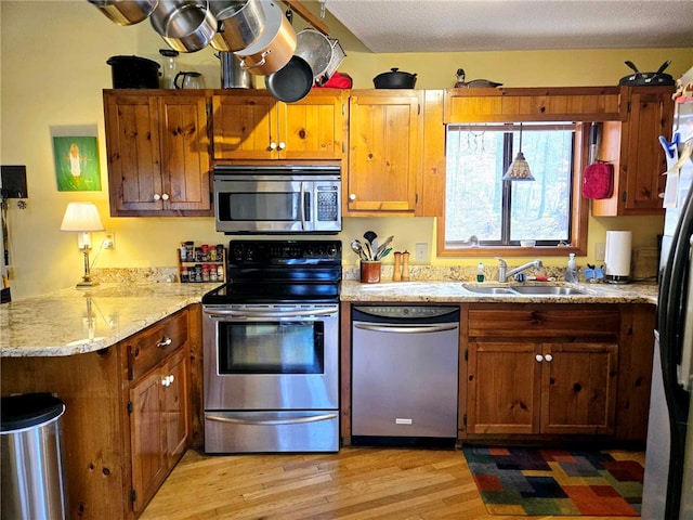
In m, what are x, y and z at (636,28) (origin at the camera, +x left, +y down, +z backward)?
(-1.72, -1.37, -2.67)

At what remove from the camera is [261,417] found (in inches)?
99.9

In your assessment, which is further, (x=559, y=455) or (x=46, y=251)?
(x=46, y=251)

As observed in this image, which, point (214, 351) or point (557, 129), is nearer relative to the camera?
point (214, 351)

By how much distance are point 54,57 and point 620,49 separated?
3.82 m

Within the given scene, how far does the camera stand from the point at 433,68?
3059 millimetres

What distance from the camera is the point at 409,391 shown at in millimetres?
2574

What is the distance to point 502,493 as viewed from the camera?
7.19 feet

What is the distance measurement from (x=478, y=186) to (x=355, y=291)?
126 centimetres

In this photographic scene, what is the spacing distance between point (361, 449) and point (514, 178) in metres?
1.98

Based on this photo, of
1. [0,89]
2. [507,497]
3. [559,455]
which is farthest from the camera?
[0,89]

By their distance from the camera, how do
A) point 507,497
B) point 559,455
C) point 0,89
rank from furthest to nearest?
1. point 0,89
2. point 559,455
3. point 507,497

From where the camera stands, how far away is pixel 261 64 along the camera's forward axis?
197cm

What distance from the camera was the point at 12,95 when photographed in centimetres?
308

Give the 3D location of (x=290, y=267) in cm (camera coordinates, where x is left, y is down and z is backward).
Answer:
(38, 5, -304)

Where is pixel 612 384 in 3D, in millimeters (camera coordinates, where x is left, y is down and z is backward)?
(-1507, 703, -2543)

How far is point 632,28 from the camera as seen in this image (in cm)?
266

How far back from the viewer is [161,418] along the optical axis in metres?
2.21

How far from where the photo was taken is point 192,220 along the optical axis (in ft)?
10.3

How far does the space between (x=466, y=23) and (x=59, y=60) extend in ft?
8.84

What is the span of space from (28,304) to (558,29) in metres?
3.34

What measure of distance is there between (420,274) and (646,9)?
1.95 metres
